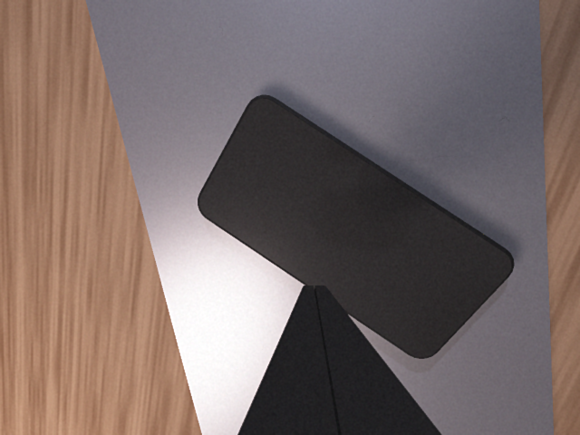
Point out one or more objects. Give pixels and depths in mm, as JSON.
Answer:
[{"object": "phone", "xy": [351, 228], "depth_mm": 165}]

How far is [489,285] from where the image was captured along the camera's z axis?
0.522 feet

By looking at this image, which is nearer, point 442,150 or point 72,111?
point 442,150

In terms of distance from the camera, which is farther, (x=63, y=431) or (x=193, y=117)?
(x=63, y=431)

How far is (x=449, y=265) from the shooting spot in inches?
6.32

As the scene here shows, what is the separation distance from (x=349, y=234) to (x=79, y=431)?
0.839ft

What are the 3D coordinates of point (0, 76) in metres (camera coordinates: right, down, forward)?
(-0.171, -0.083, 0.194)

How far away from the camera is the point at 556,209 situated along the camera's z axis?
15.5 centimetres

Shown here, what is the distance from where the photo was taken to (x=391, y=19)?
14.9 cm

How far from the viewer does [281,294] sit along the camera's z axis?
190mm

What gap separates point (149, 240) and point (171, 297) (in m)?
0.038

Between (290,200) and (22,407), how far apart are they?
0.271 m

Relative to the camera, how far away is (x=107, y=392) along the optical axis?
23.3 centimetres

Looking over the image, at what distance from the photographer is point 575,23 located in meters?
0.138

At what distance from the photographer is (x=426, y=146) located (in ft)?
0.520

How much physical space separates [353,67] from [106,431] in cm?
29.6

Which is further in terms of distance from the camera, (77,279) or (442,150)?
(77,279)

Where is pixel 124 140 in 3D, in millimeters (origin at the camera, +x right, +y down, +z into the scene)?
(-94, -44, 187)
